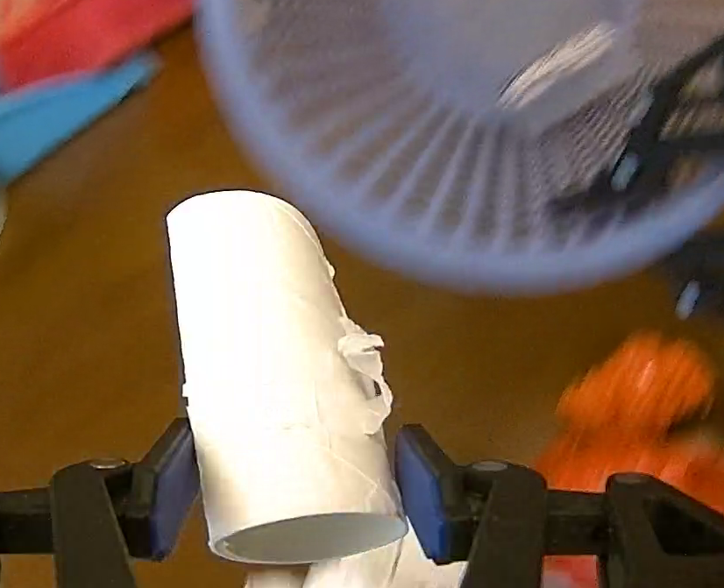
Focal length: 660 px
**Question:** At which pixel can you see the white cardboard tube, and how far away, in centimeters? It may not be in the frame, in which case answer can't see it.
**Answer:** (280,369), 13.5 cm

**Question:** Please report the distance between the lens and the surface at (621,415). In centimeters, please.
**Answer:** 25.8 cm

